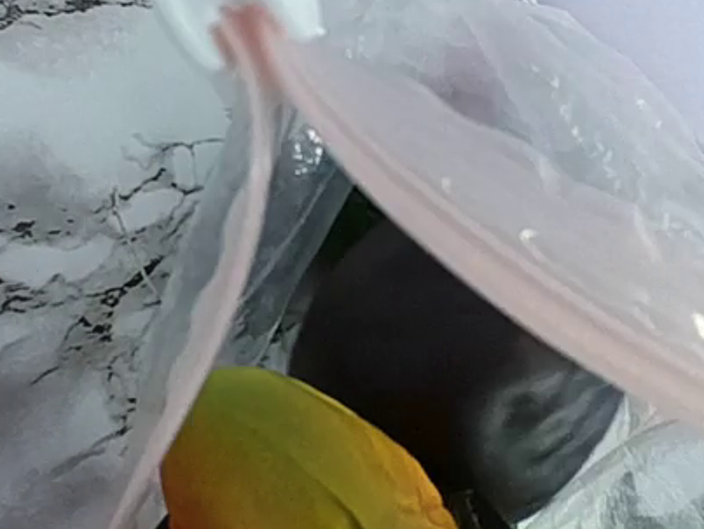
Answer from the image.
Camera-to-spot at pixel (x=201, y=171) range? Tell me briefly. It's 6 inches away.
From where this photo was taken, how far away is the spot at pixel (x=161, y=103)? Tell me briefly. 6 inches, roughly.
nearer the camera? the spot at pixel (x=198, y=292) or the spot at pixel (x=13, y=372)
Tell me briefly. The spot at pixel (x=13, y=372) is the nearer one.
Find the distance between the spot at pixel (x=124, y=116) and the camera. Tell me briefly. Around 5 inches.
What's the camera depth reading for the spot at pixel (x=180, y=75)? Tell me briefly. About 6 inches.
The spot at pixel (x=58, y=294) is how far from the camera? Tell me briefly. About 5 inches.
